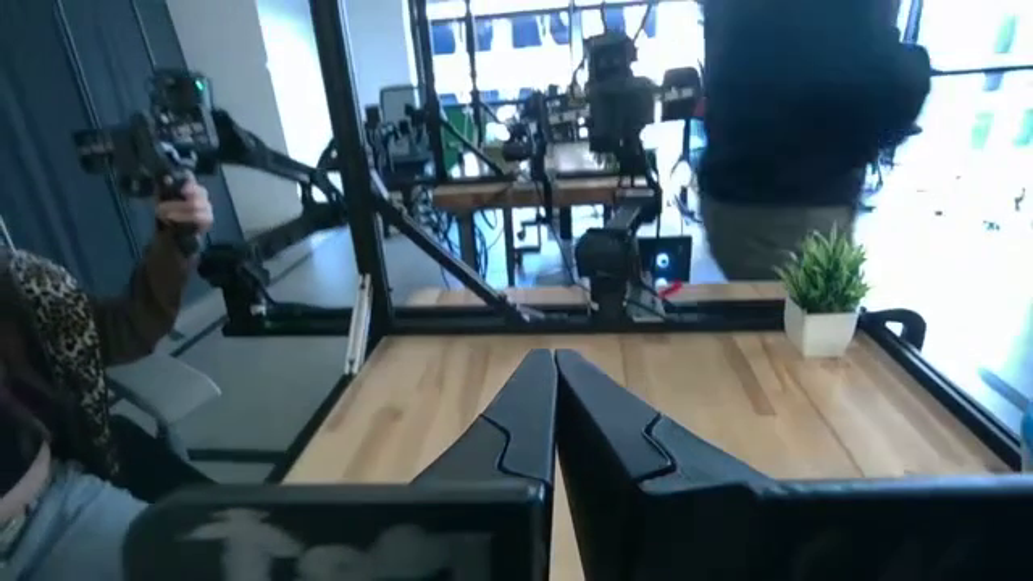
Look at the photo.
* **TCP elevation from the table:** 34 centimeters
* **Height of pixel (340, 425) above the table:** 0 centimeters
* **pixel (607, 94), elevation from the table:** 35 centimeters
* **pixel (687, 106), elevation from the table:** 32 centimeters
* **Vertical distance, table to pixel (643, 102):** 33 centimeters
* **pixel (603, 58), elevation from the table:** 38 centimeters
